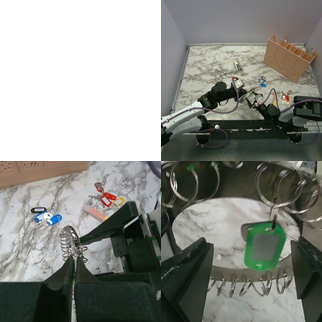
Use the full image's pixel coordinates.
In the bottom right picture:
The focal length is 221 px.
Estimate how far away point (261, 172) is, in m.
0.102
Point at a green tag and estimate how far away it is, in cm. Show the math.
Position in the image: (261, 246)
Edge pixels: (245, 245), (283, 246)
Span in the image = √((283 − 245)² + (246 − 245)²) = 38 px
Real span ≈ 2.2 cm
Depth = focal length × real span / span in the image = 221 × 2.2 / 38 = 12.8 cm
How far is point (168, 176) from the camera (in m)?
0.102
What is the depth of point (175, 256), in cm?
10.7
